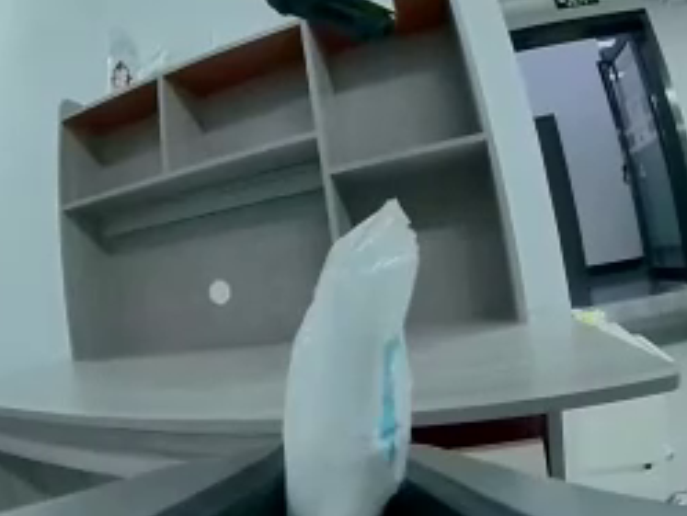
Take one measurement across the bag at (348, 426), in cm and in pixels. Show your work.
Physical span ≈ 2.8 cm
Endpoints: (284, 425), (409, 428)
Apparent span = sqrt((409 - 284)^2 + (428 - 425)^2) = 125 px
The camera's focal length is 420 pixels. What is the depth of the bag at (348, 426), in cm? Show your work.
Distance from the camera = focal length * physical span / apparent span = 420 * 2.8 / 125 = 9.4 cm
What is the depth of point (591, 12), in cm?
305.1
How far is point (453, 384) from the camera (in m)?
0.336
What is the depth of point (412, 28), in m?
0.753
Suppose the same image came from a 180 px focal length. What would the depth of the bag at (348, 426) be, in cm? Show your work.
Distance from the camera = focal length * physical span / apparent span = 180 * 2.8 / 125 = 4.0 cm
